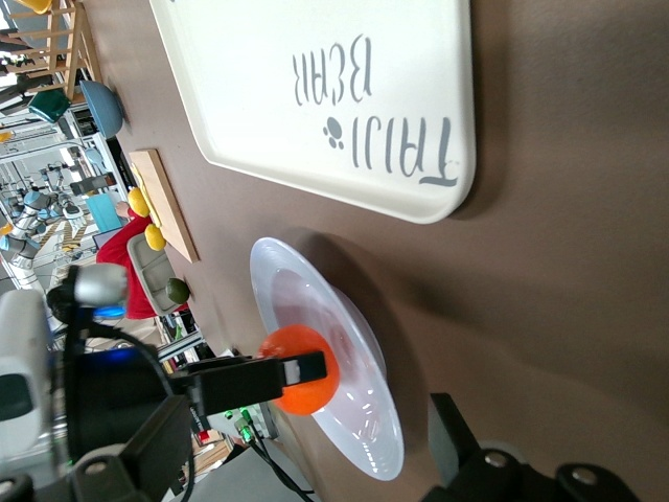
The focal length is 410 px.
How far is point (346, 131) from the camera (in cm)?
23.2
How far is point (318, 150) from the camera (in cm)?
26.6
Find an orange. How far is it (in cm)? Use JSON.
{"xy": [310, 395], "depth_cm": 32.8}
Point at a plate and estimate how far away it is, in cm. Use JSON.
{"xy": [361, 402], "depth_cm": 35.0}
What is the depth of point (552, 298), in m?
0.163
